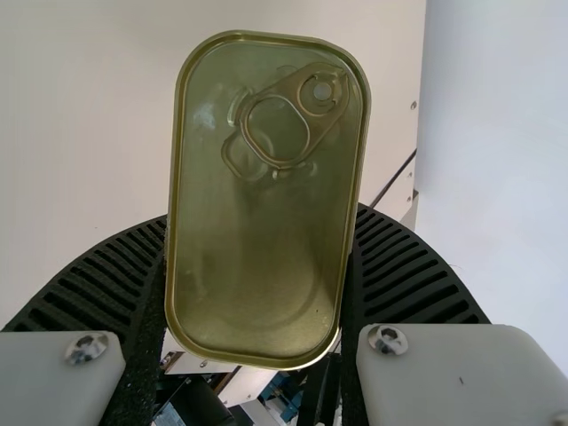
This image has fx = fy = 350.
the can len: 9 cm
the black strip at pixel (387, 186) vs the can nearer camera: The can
